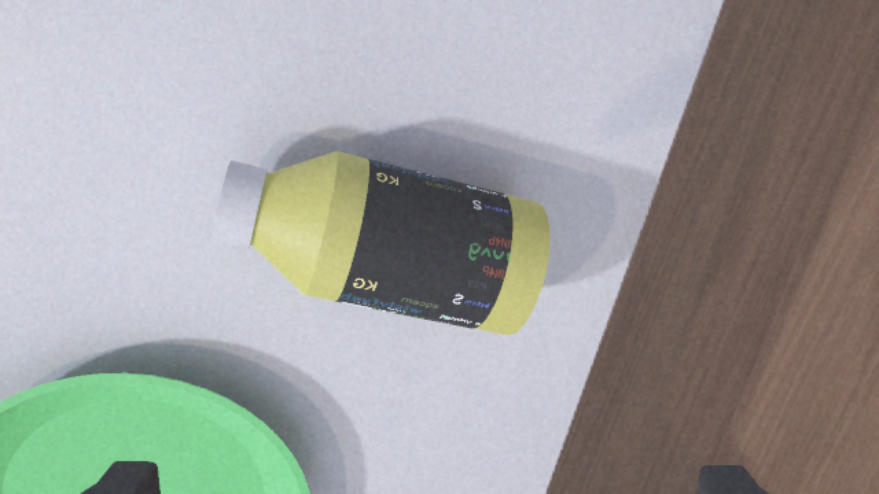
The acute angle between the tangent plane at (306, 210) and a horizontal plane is 41°.
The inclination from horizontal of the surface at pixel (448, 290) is 9°.
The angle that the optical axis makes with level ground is 66°.
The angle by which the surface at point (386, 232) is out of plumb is 66°.
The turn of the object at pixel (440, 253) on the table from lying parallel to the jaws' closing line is 16°.
